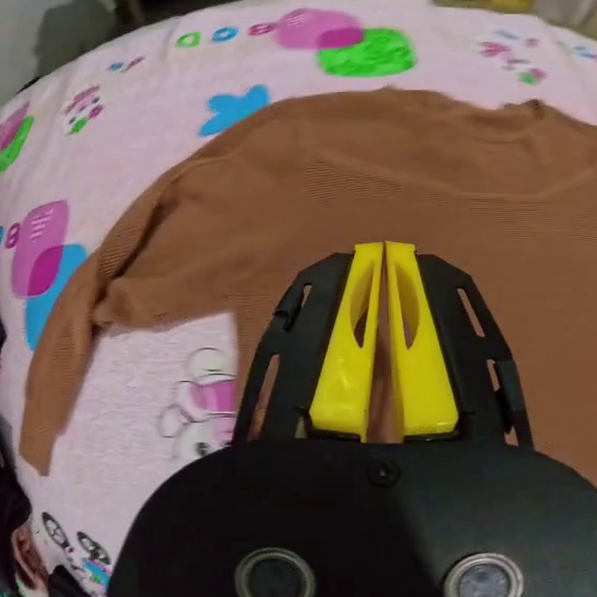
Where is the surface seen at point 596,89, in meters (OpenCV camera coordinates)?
(0.511, -0.363, 0.242)

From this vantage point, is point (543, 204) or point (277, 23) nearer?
point (543, 204)

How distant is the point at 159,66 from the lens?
362mm

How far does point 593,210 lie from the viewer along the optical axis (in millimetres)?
209

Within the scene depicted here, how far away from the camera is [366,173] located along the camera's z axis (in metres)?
0.252

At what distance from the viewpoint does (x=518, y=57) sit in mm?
275

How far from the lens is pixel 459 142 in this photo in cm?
24.2

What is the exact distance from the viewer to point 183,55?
35.7 cm

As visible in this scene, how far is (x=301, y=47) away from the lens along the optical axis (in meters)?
0.321

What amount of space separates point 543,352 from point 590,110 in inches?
16.68

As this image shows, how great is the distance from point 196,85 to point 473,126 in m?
0.368

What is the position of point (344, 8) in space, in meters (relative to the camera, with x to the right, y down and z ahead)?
(0.043, -0.474, 0.333)

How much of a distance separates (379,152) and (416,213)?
7.5cm

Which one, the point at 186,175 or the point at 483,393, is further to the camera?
the point at 186,175

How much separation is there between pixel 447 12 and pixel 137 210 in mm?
588

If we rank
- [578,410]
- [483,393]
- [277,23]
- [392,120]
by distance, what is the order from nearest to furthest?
[483,393] < [578,410] < [392,120] < [277,23]

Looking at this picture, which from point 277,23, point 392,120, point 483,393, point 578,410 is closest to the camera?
point 483,393

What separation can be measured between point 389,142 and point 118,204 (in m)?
0.315

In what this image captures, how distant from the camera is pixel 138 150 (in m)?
0.326

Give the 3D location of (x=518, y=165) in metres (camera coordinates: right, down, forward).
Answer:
(0.229, -0.138, 0.230)

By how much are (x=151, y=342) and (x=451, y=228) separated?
0.296 metres

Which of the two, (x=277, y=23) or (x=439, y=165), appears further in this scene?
(x=277, y=23)

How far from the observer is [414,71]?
286 millimetres
